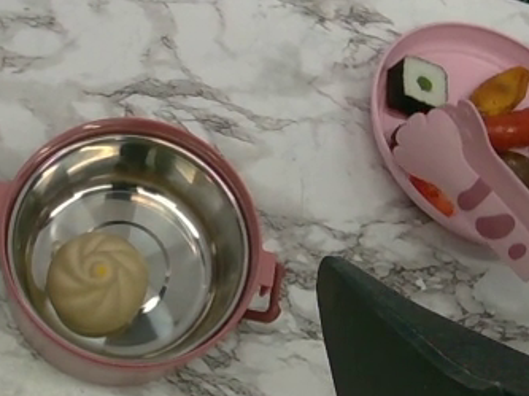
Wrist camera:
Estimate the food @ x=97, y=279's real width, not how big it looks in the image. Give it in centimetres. The food @ x=97, y=279: about 5.7 centimetres.
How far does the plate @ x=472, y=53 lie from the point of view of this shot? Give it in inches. It's 20.7 inches away.
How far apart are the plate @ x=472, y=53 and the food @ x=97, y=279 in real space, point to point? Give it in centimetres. 38.4 centimetres or so.
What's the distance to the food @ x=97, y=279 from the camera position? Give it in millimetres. Roughly 349 millimetres from the viewpoint.
